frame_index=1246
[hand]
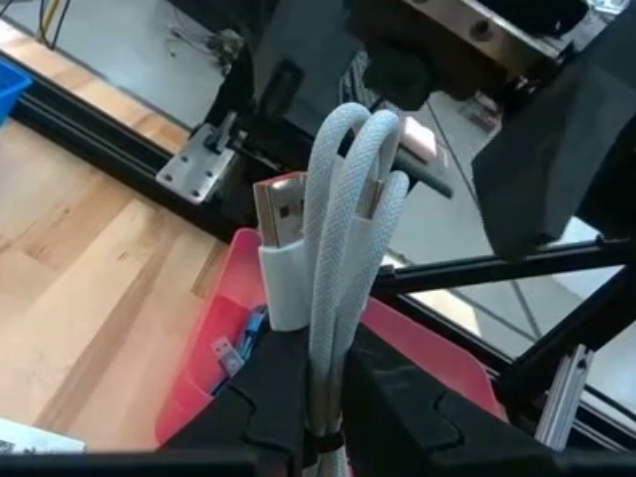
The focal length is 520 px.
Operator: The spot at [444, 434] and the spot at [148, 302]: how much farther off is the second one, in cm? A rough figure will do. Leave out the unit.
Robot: 34
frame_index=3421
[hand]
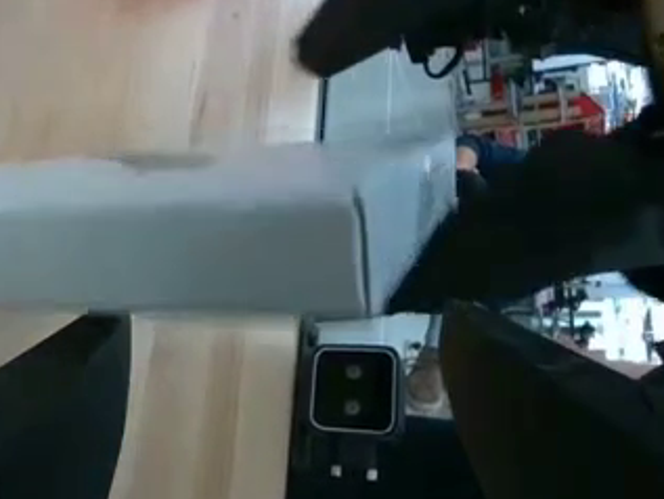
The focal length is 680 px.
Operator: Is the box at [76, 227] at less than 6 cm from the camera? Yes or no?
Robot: No.
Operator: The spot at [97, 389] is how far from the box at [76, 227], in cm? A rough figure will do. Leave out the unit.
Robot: 2
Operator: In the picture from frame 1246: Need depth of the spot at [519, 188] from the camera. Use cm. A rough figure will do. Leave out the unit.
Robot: 12
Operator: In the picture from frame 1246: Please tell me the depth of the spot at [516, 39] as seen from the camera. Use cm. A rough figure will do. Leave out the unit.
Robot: 15
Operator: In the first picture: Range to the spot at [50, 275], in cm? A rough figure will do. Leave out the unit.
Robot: 37
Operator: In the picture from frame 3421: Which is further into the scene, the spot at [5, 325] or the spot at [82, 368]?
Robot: spot at [5, 325]
